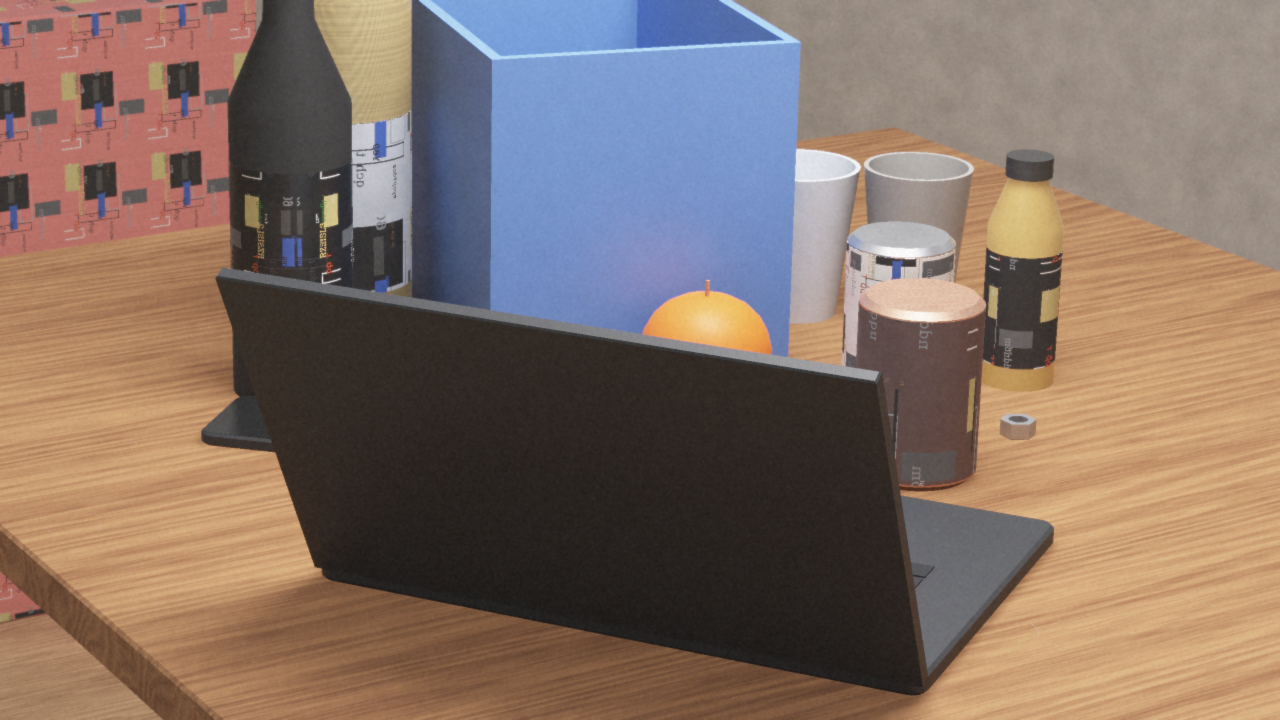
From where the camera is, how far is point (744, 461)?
4.874 feet

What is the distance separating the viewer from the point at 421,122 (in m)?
2.063

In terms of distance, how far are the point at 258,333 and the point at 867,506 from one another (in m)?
0.320

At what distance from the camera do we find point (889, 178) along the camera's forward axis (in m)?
2.071

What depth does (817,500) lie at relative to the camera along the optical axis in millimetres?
1485

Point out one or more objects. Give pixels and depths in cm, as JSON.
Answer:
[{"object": "nut", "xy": [1017, 426], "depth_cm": 191.5}, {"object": "can", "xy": [926, 374], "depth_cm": 180.4}]

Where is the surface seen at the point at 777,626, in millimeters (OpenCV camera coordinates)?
(69, 133, 1566)

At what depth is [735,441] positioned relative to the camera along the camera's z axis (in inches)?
58.18

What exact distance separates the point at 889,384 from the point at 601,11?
20.12 inches

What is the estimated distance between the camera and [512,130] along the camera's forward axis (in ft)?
6.261

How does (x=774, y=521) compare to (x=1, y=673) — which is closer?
(x=774, y=521)

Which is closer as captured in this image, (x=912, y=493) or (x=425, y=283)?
(x=912, y=493)

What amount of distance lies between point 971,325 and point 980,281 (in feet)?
1.395

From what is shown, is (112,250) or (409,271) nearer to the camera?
(409,271)

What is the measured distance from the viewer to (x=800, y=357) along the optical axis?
2.058 meters

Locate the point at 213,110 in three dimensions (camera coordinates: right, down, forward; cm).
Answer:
(-50.5, -29.5, 370.8)

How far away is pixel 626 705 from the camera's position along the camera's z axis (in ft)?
5.070

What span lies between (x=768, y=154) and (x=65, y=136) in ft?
5.943
